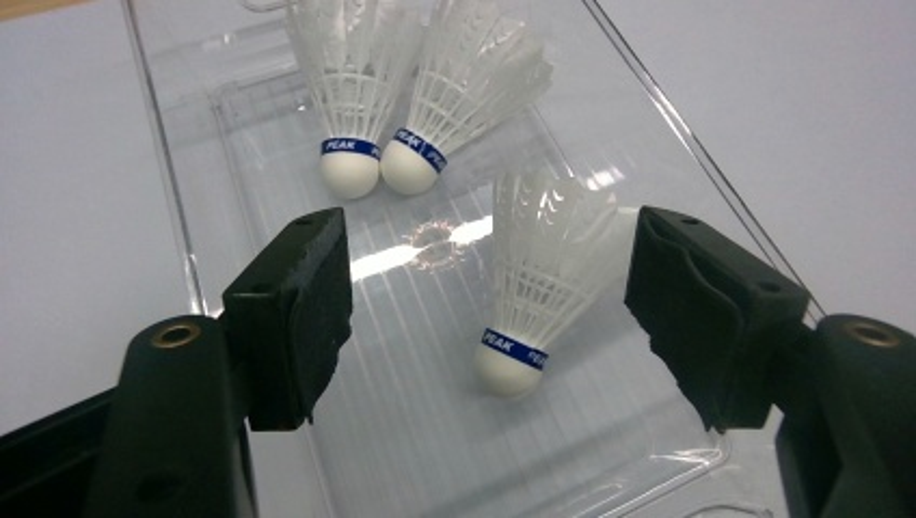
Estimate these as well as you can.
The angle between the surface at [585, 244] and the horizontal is 33°.
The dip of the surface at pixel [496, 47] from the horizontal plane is 42°.
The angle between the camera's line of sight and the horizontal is 67°.
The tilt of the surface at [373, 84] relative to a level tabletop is 40°.
